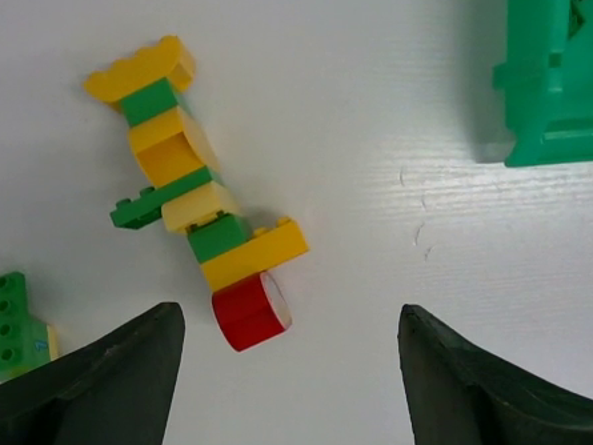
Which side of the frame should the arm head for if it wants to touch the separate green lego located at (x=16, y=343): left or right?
left
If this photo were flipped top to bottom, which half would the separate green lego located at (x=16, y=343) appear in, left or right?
left
